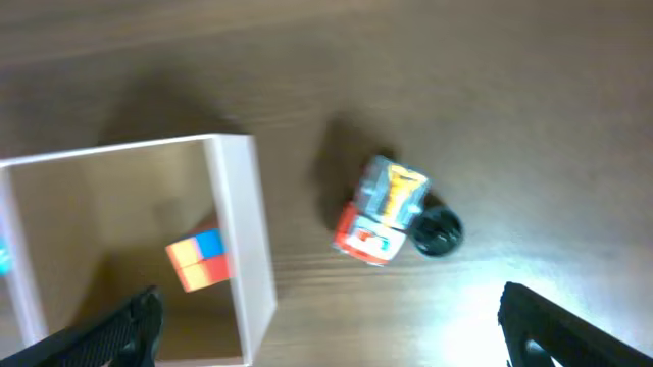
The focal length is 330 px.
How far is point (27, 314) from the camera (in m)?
0.274
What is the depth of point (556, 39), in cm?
30.9
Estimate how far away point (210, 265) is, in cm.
30.6
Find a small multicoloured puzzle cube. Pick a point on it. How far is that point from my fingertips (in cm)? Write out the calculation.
Where the fingertips would meet: pixel (322, 303), depth ≈ 9.5 cm
Small multicoloured puzzle cube: pixel (196, 254), depth ≈ 30.5 cm
Forward = object depth - fingertip depth = 30.5 - 9.5 = 21.0 cm
Right of the fingertips ≈ -11.7 cm
Down from the fingertips ≈ 3.2 cm
Distance = √(forward² + right² + down²) = √(21.0² + (-11.7)² + 3.2²) = 24.3 cm
